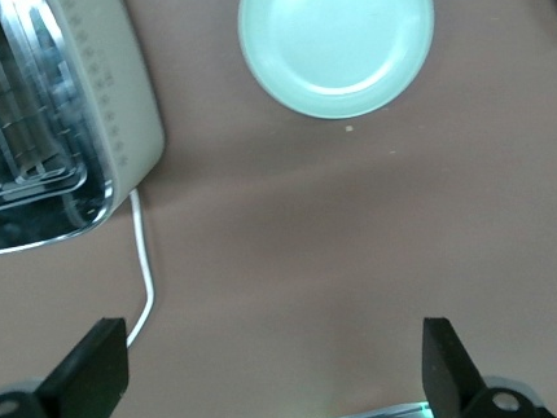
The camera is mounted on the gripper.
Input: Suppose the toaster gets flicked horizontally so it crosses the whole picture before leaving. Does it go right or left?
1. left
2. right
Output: 2.
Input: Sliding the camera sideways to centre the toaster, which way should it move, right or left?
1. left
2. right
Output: 1.
